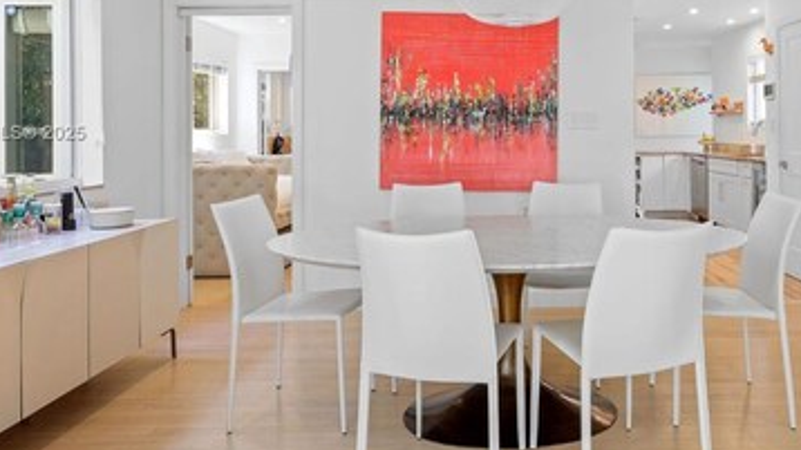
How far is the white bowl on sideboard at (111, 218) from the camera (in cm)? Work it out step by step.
Opposite edges: (87, 220), (135, 216)
Actual span ~ 22.1 cm
Span in the image = sqrt((135 - 87)**2 + (220 - 216)**2) = 48 px
Focal length ~ 750 px
Distance from the camera = focal length * actual span / span in the image = 750 * 22.1 / 48 = 345.3 cm
